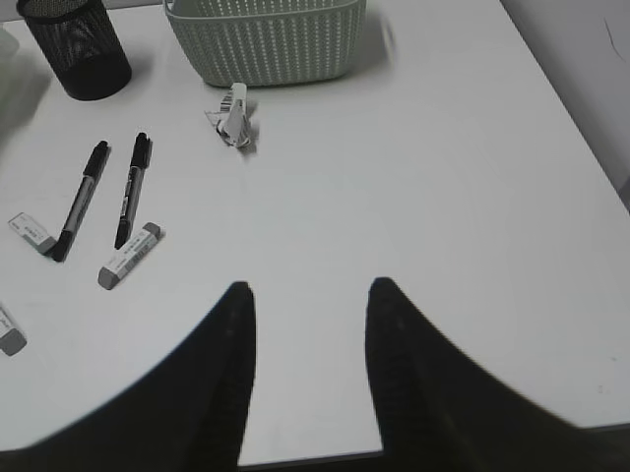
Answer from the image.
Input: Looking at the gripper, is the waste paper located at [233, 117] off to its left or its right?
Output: left
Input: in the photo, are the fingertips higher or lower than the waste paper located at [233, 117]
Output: lower
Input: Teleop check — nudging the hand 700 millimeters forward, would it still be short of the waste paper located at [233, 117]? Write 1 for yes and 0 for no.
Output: 0
